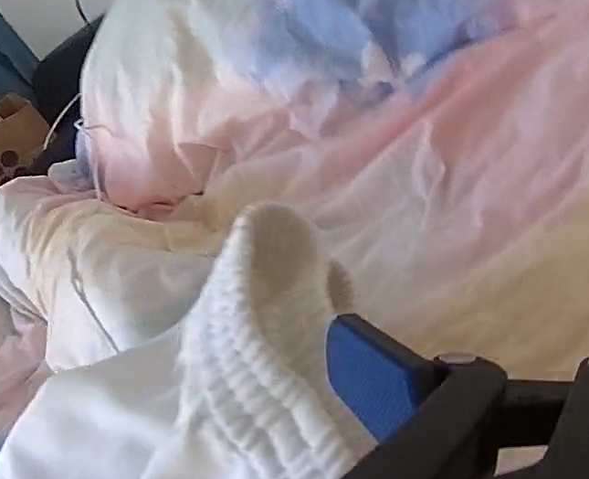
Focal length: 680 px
When the ribbed hem @ (254, 356) and point (149, 123) are compared by distance to the camera, the closer is the ribbed hem @ (254, 356).
By my estimate, point (45, 309) is 73.0 centimeters from the camera.
The Euclidean distance from the ribbed hem @ (254, 356) to point (522, 250) measures 18.6 centimeters.
Of the pair point (268, 381) and point (437, 428), the one farther out is point (268, 381).
Point (108, 316) and point (437, 428) sit about 46.6 centimeters from each other.
